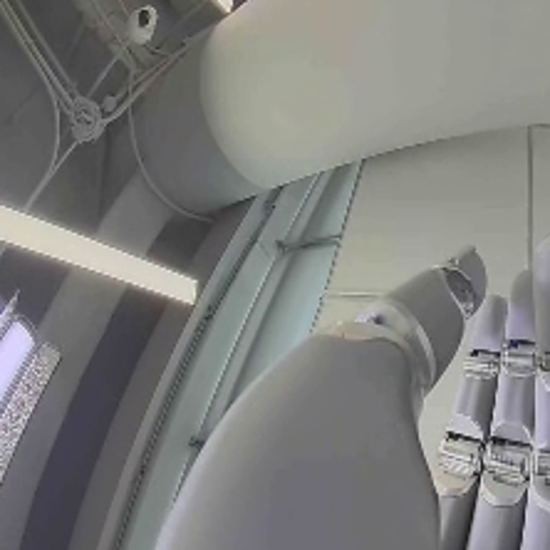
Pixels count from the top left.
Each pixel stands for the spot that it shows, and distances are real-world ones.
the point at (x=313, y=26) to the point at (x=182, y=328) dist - 1.37 meters
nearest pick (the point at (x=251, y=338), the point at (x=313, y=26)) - The point at (x=313, y=26)
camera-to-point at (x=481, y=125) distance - 1.03 meters
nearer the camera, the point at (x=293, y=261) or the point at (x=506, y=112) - The point at (x=506, y=112)
